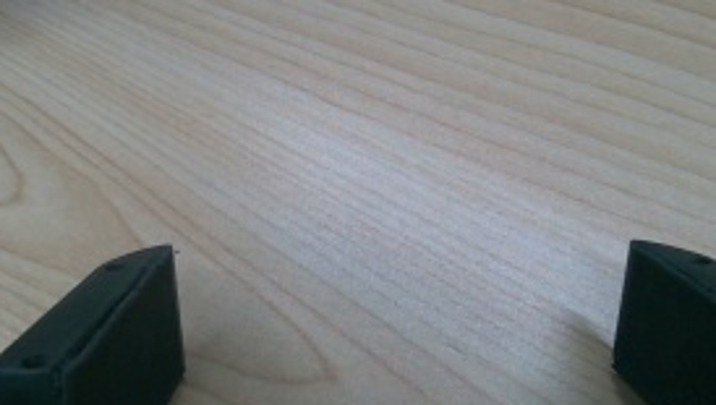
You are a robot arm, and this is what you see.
Give the depth of point (427, 293) relative to the camera. In millimeters, please. No need to be exact. Answer in JSON.
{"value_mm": 107}
Tell me the distance from the viewpoint to point (440, 367). In millimeters, please. No need to be exact. Answer in JSON.
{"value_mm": 99}
Which one is more distant from the lens: point (578, 403) or point (437, 48)? Answer in JSON.
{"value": "point (437, 48)"}
Estimate the camera's range to point (307, 236). In millimeters, please. No need to be exact. Answer in JSON.
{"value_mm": 113}
